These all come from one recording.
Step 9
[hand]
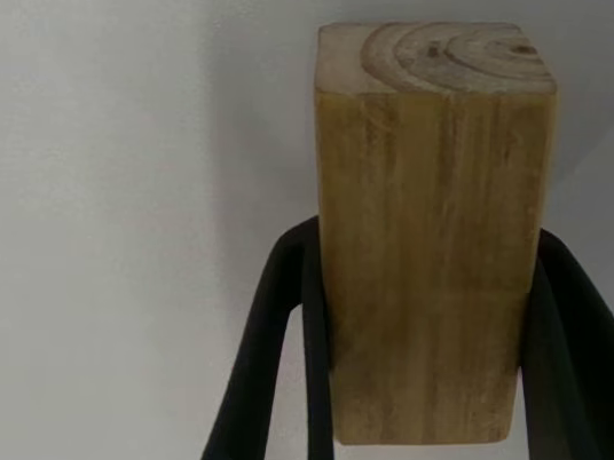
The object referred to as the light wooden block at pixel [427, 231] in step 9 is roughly 64 mm long.
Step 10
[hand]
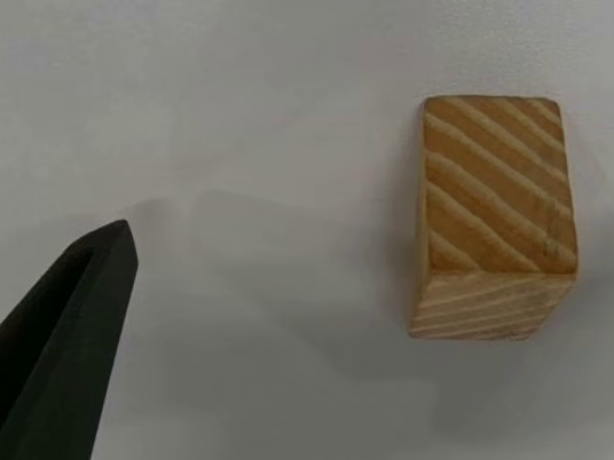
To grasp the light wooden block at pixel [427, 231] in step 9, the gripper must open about 28 mm.
